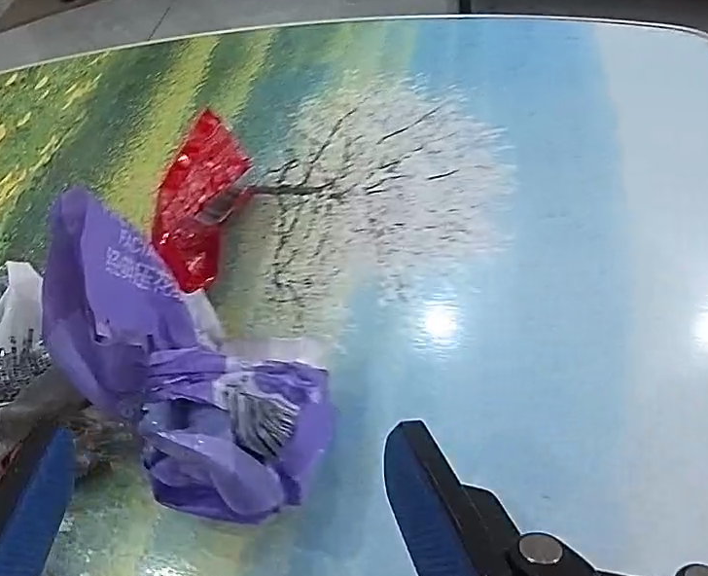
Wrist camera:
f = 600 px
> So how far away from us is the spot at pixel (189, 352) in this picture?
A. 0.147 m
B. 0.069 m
A. 0.147 m
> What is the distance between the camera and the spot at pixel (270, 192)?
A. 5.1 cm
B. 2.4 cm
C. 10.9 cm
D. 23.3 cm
D. 23.3 cm
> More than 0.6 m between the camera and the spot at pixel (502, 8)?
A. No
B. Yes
B. Yes
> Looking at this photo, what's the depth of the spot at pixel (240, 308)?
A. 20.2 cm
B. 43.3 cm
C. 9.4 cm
A. 20.2 cm
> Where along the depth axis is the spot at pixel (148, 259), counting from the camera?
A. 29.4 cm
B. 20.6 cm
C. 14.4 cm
C. 14.4 cm
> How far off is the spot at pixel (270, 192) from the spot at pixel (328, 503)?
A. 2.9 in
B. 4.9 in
B. 4.9 in
